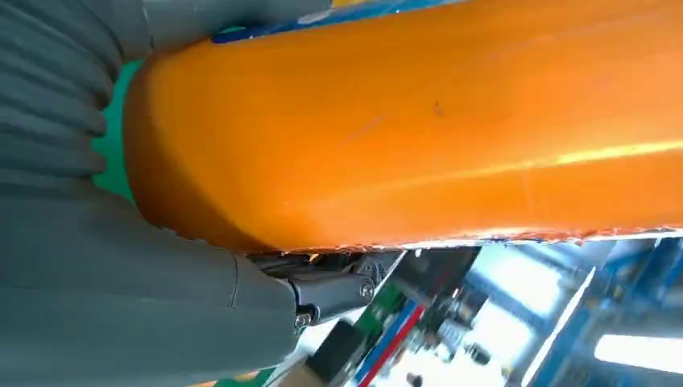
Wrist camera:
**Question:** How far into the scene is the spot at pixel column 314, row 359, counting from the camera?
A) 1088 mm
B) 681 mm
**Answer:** A) 1088 mm

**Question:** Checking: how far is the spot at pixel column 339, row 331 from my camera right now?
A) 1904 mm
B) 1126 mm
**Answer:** B) 1126 mm

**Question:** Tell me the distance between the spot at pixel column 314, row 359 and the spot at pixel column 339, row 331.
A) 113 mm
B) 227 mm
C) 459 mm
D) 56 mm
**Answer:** A) 113 mm

